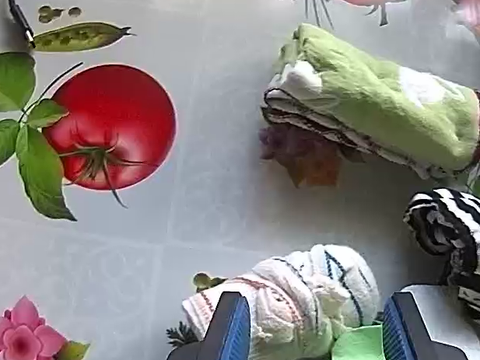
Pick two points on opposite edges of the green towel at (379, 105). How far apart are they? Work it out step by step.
Real size ≈ 5.1 cm
Edges: (364, 150), (395, 62)
Size in the image = √((395 − 364)² + (150 − 62)²) = 93 px
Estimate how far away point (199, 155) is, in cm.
23.2
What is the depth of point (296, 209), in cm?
23.8
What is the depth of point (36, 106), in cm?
21.3
